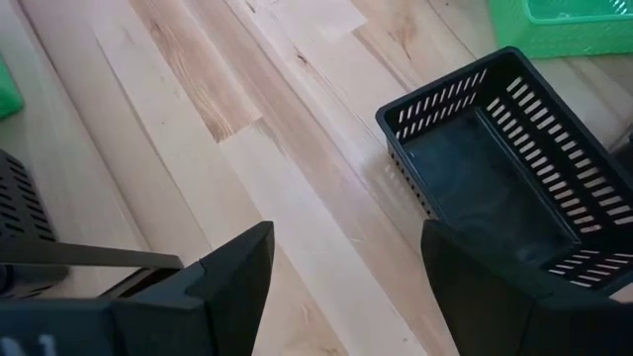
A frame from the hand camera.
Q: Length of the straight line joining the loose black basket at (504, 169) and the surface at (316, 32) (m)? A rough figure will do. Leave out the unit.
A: 0.20
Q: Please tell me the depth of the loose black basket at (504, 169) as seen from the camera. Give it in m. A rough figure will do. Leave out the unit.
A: 0.25
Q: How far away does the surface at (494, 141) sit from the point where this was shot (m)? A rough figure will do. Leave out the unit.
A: 0.25
